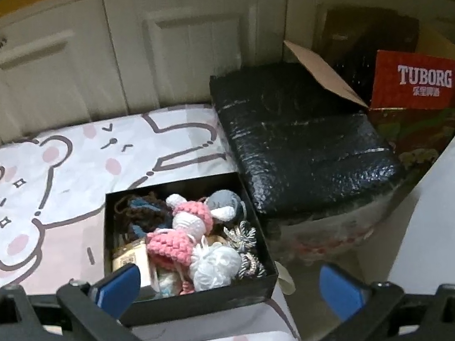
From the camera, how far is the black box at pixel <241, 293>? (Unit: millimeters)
The depth is 328mm.
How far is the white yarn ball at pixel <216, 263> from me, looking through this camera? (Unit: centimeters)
That's 32.8cm.
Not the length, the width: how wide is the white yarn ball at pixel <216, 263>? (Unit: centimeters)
I'd put it at 5.1cm.
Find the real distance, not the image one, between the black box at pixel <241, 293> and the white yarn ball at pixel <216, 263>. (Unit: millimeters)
Estimated: 45mm.
